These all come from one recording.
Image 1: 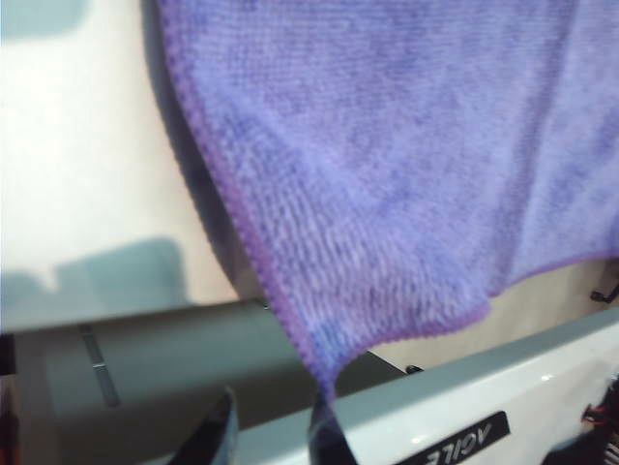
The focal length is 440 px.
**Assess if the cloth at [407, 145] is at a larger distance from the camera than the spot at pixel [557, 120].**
no

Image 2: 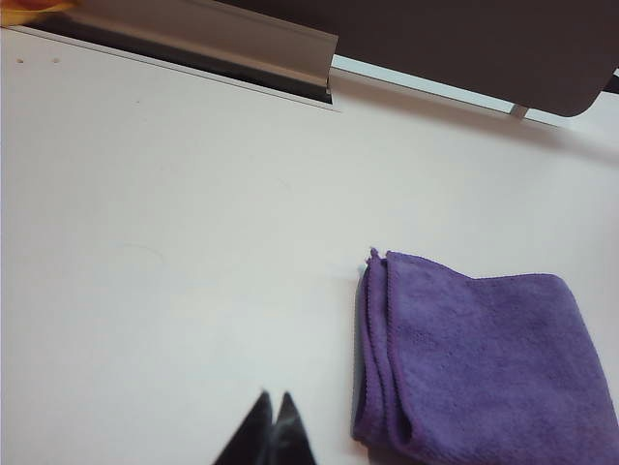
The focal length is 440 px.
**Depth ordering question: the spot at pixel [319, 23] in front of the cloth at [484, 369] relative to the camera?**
no

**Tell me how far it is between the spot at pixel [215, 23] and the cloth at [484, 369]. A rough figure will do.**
505 mm

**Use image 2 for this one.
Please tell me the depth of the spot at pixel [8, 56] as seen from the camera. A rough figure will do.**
414 mm

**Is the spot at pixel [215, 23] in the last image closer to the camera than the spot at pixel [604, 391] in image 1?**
no

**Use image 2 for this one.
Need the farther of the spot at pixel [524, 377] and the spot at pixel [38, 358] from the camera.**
the spot at pixel [524, 377]

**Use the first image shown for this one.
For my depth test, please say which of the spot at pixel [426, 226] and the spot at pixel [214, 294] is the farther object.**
the spot at pixel [426, 226]

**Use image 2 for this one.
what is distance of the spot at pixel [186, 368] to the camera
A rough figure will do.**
219 mm

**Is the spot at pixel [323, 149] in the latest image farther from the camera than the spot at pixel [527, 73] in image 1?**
yes

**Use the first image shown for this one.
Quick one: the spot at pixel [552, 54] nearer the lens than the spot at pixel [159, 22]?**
no

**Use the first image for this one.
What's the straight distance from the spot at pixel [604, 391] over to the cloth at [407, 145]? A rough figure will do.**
410 mm

